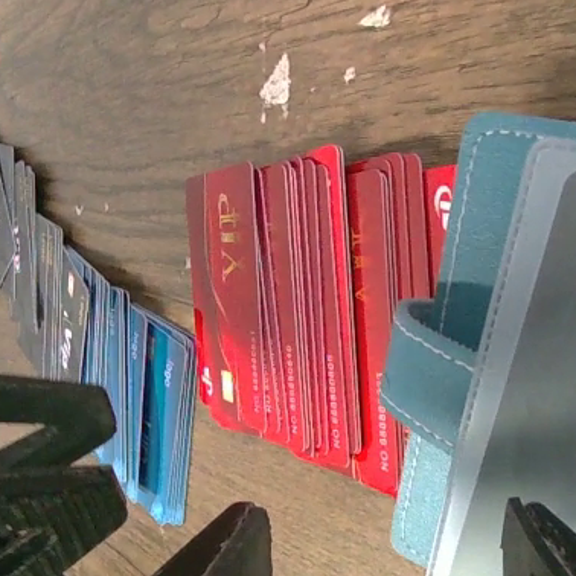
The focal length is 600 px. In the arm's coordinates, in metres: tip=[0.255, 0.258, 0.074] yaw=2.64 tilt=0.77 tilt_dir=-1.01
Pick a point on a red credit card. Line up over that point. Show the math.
Red credit card: at (377, 464)
Going straight down, the gripper lands at: (455, 501)
Gap right in the image: about -0.047 m
Gap up in the image: about -0.011 m (as if seen from straight overhead; perspective puts the point's pixel above the landing spot)
Image right, in the arm's axes = (cos(yaw), sin(yaw)) = (cos(2.64), sin(2.64)) = (-0.877, 0.481)
Image up, in the arm's axes = (-sin(yaw), cos(yaw)) = (-0.481, -0.877)
Move = gap right * image right + gap up * image up = -0.047 * (-0.877, 0.481) + (-0.011) * (-0.481, -0.877) = (0.047, -0.013) m
New position = tip + move = (0.255, 0.258) + (0.047, -0.013) = (0.302, 0.245) m
Distance to move = sqrt(0.047^2 + (-0.013)^2) = 0.049 m
Lined up before moving (within 0.02 m)? 0.049 >= 0.02, so no
